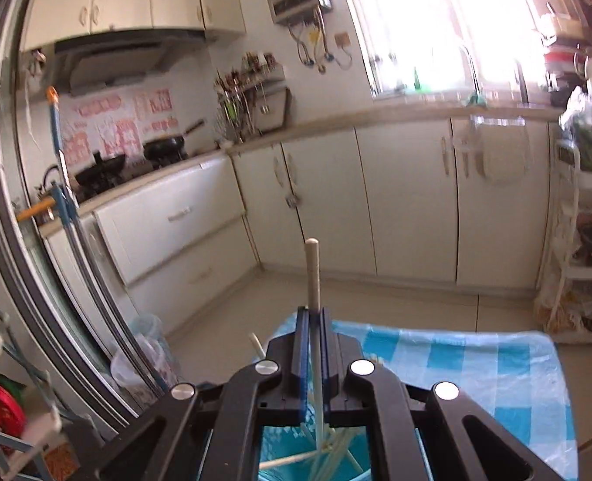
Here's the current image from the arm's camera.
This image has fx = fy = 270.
**Question:** Now find how far the point at [426, 410] is from the point at [284, 348].
Options: 9.6 cm | 5.4 cm | 3.0 cm
**Answer:** 5.4 cm

**Question:** how far between the point at [463, 156] and the point at [180, 270]
Options: 65.2 cm | 127.1 cm
**Answer:** 127.1 cm

**Question:** Which one is farther, camera-wise: the point at [434, 68] or the point at [195, 107]?
Options: the point at [195, 107] | the point at [434, 68]
**Answer:** the point at [195, 107]

